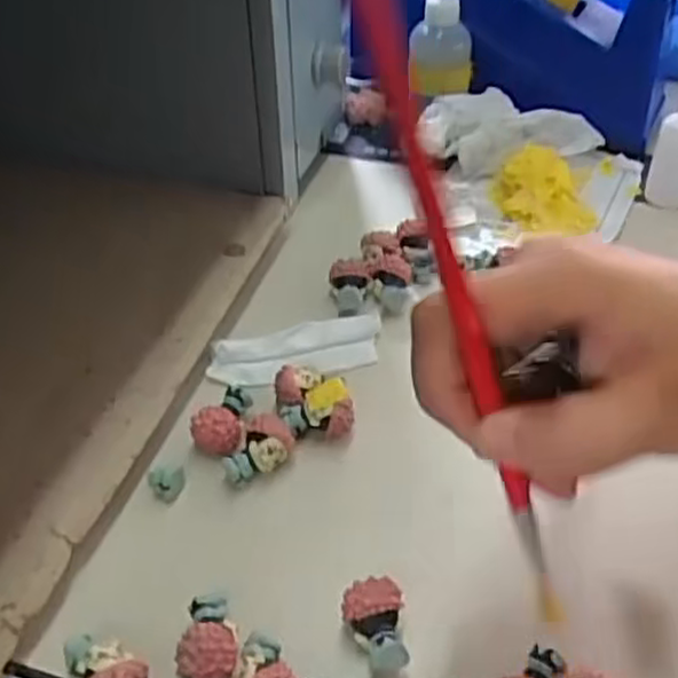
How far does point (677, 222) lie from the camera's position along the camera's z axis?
45.7 centimetres

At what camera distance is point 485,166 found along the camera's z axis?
0.48 meters

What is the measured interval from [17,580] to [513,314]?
186 millimetres

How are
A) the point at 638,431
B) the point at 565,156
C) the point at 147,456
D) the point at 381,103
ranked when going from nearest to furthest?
the point at 638,431 → the point at 147,456 → the point at 565,156 → the point at 381,103

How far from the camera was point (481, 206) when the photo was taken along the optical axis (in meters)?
0.45

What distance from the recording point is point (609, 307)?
0.20 metres

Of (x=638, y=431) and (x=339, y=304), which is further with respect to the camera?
(x=339, y=304)

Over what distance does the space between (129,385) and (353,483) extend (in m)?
0.10

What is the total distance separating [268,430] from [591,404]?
5.93 inches

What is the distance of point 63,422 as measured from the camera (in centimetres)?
32.3

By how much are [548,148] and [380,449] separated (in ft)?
0.77

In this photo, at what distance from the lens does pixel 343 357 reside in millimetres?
369

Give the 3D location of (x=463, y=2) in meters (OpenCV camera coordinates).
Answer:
(0.074, -0.201, 0.478)

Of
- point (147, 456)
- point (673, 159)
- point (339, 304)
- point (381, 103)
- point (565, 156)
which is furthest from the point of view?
point (381, 103)

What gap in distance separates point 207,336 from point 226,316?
22mm

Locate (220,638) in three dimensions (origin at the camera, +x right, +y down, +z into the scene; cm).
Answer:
(-3.6, 9.2, 25.4)

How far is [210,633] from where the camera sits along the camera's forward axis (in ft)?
0.84

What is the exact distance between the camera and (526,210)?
0.44 meters

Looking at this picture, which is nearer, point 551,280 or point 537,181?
point 551,280

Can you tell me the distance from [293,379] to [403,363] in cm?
5.8

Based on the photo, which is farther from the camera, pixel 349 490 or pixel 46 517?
pixel 349 490

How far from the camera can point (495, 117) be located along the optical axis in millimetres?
478

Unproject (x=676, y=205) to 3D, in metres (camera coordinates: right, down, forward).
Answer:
(0.194, -0.077, 0.459)
